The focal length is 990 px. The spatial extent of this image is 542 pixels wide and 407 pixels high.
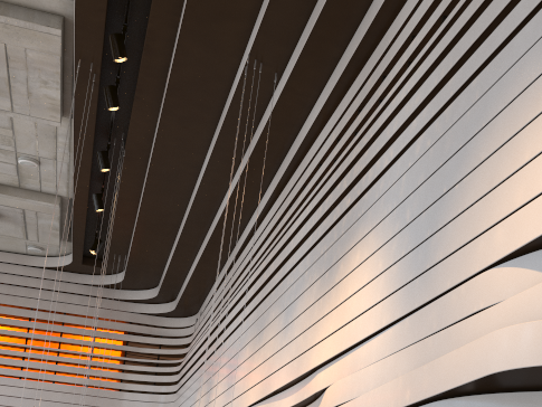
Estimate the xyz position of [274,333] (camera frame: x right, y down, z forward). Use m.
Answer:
(0.03, 1.15, 8.76)

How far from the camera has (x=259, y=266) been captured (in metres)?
10.3

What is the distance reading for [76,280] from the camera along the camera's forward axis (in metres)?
18.0

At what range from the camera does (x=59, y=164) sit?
13.4 m

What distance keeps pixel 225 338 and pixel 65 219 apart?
4.84 meters

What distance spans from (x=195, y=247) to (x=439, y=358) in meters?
10.1

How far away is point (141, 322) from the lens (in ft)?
59.0

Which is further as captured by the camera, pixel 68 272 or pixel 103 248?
pixel 68 272

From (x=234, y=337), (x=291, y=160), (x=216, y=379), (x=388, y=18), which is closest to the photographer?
(x=388, y=18)

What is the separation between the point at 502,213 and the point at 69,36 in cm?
673

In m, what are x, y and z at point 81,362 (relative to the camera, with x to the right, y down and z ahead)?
(-3.39, 2.82, 17.55)

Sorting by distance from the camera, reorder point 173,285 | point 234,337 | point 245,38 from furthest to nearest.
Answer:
point 173,285, point 234,337, point 245,38

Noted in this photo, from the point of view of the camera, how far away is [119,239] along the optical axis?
51.4 ft

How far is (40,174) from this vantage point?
45.7 feet

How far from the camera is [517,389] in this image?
3.91m

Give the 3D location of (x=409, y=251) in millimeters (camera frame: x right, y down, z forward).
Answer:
(747, 252, 5329)

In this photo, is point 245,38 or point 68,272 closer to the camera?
point 245,38

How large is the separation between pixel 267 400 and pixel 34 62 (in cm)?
421

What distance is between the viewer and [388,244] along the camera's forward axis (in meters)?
5.76

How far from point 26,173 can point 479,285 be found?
1062cm

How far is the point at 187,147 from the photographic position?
1122 cm

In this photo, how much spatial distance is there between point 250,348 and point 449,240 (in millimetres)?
5408

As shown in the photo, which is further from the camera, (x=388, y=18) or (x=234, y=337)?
(x=234, y=337)
